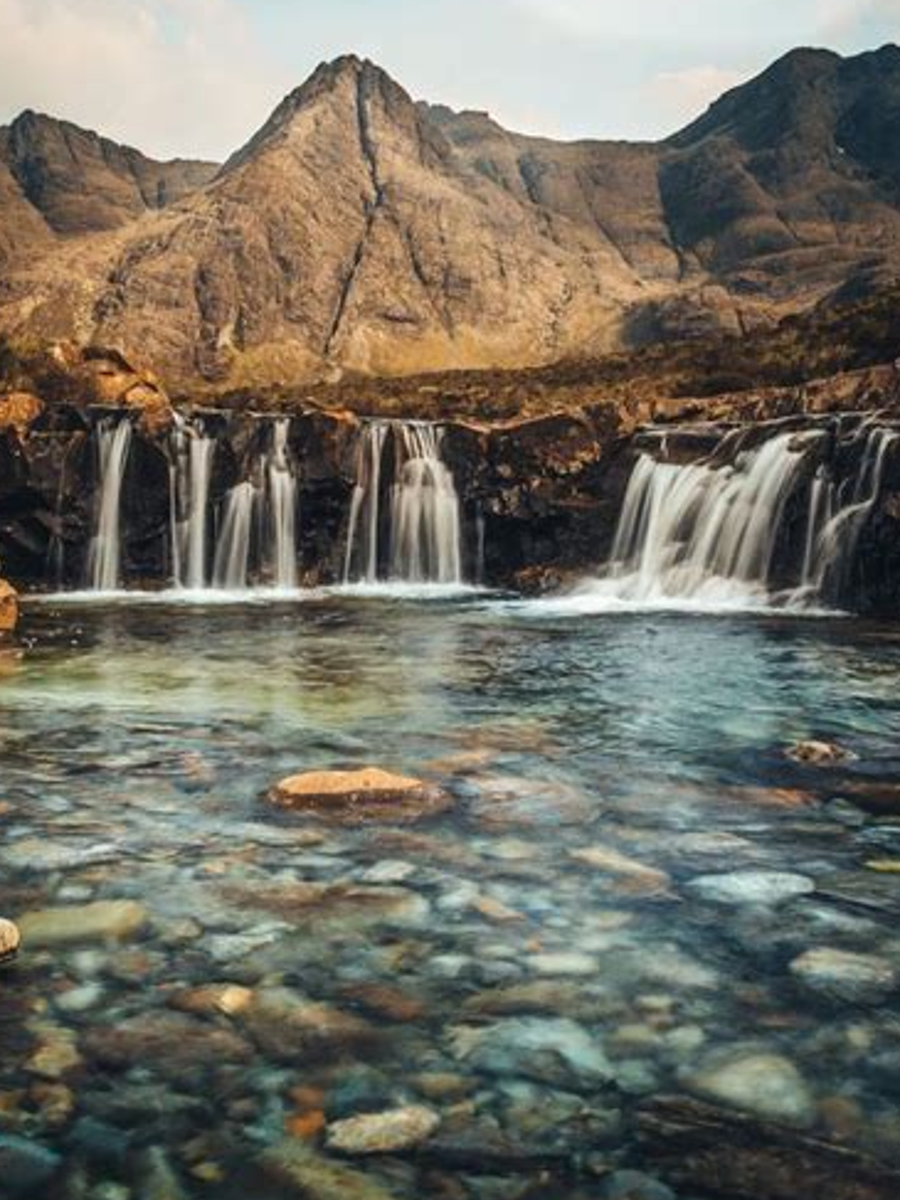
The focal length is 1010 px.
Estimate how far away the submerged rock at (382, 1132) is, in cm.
289.8
